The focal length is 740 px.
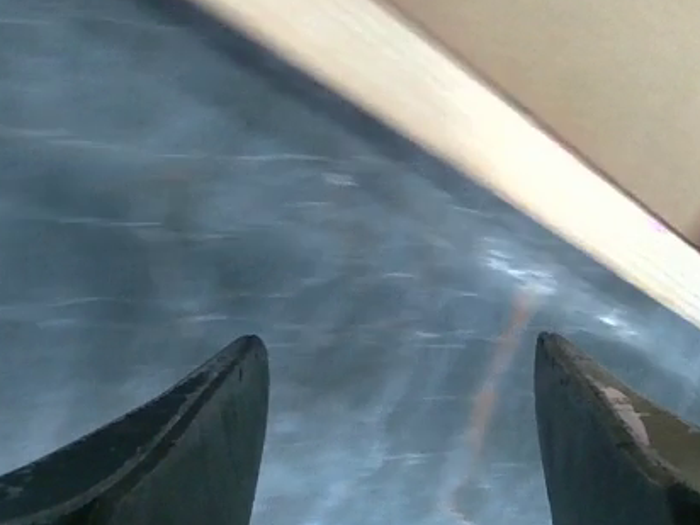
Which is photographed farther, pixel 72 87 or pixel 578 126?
pixel 578 126

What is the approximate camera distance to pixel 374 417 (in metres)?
0.19

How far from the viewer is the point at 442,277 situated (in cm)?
17.6

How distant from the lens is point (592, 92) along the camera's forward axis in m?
0.15

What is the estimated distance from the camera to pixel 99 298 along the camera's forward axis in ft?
0.48

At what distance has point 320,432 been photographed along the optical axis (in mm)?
185

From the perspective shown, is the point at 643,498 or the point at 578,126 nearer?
the point at 643,498

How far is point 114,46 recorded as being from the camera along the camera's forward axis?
0.417ft

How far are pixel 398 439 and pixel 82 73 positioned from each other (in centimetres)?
12.0

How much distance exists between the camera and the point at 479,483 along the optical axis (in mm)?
218

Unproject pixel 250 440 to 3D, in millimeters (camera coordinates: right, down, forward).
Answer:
(-17, 31, 130)

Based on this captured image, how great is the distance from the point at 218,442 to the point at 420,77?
0.07 meters

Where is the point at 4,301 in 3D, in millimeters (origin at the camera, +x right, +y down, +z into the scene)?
(-64, 7, 141)

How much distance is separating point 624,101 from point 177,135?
0.314 feet

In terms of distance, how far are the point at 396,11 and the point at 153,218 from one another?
0.196ft

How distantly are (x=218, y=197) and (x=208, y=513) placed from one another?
6.4cm

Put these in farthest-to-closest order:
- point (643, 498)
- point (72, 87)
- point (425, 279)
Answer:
point (425, 279), point (72, 87), point (643, 498)

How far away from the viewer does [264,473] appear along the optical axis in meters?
0.18

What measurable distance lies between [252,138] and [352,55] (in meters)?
0.03

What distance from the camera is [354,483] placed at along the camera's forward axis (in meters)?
0.20

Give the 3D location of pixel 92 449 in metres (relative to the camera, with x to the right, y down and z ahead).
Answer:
(-0.031, 0.023, 0.092)

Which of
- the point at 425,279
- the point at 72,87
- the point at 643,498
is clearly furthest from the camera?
the point at 425,279

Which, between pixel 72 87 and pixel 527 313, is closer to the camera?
pixel 72 87
